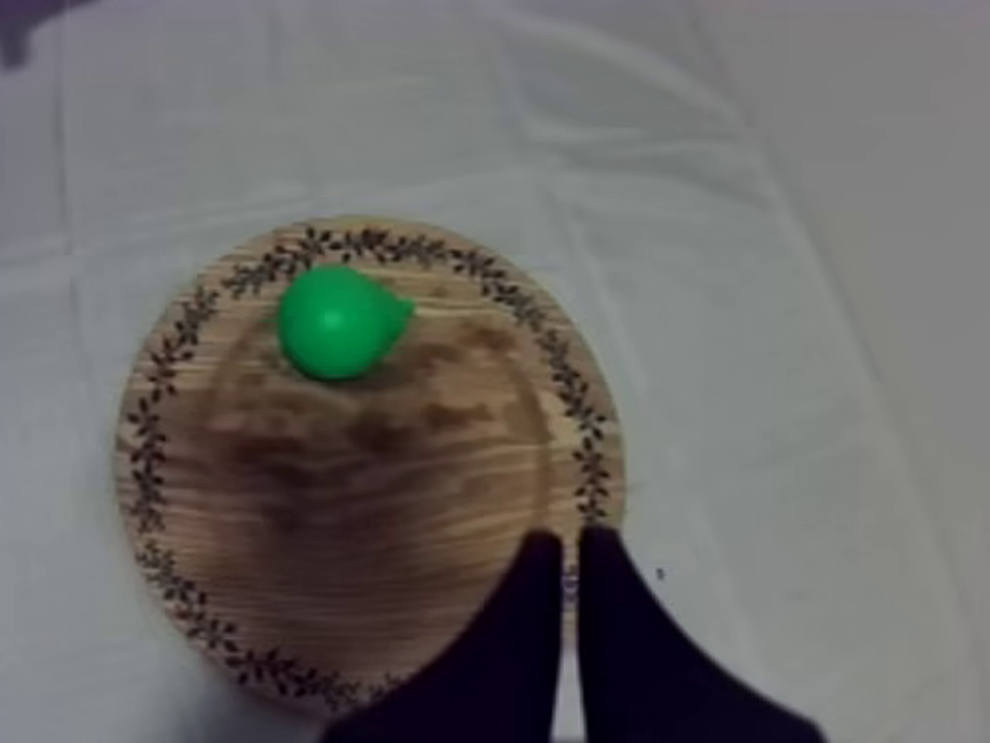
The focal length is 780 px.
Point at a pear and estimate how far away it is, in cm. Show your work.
Pixel: (339, 321)
Endpoints: (307, 373), (365, 275)
Size in pixels = sqrt((365 - 307)^2 + (373 - 275)^2) = 114 px
Physical size: about 6.3 cm
Distance = focal length * physical size / size in pixels = 780 * 6.3 / 114 = 43.1 cm
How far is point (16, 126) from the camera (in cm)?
40.6
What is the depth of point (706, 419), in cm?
53.7
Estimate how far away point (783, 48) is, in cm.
62.0
